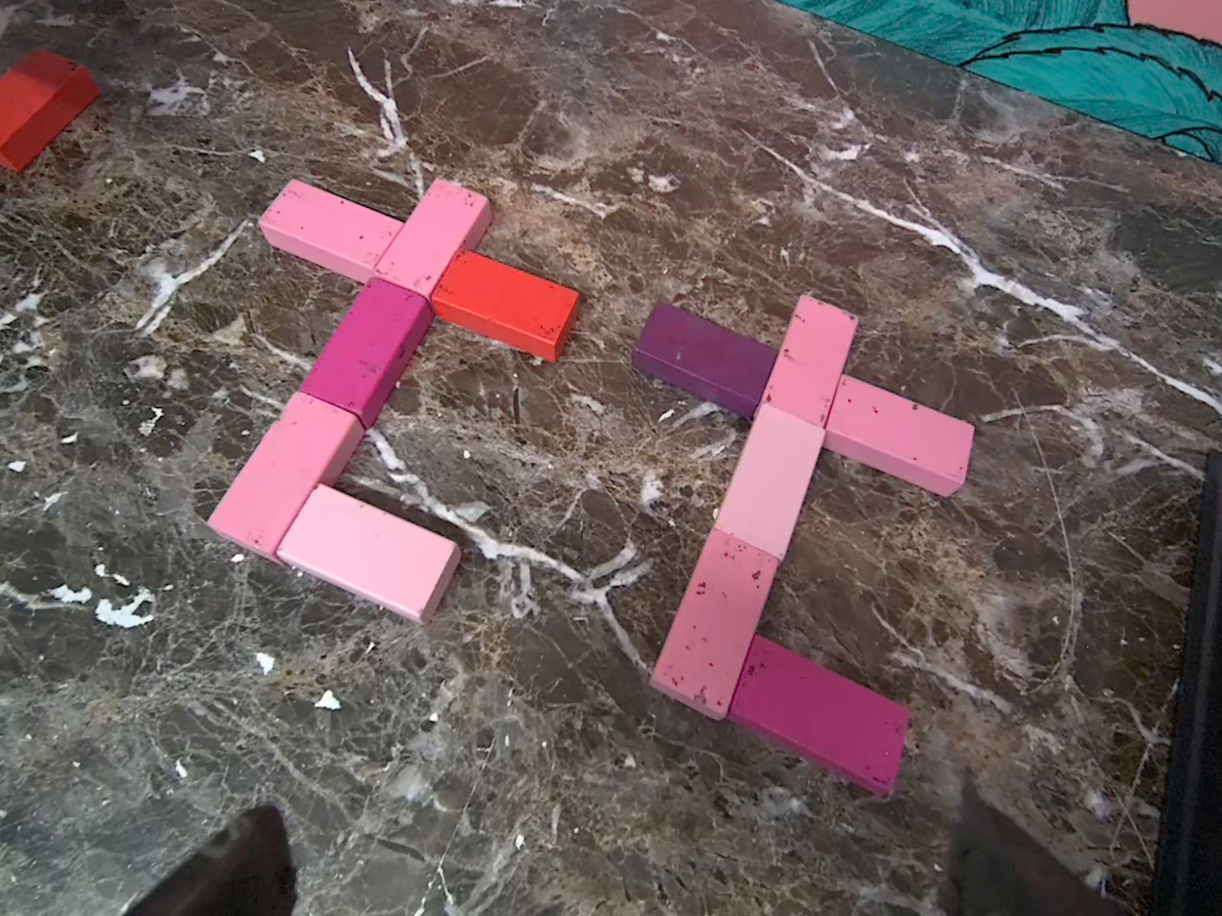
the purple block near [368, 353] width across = 3.2 cm
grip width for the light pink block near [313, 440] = 2.8 cm
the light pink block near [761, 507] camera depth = 26.5 cm
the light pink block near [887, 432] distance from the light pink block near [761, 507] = 6.7 cm
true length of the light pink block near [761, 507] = 5.6 cm
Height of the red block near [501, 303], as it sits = 1.5 cm
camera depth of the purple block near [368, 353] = 28.0 cm
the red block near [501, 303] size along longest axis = 6.3 cm
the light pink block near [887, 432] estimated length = 6.0 cm
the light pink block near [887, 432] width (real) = 3.2 cm
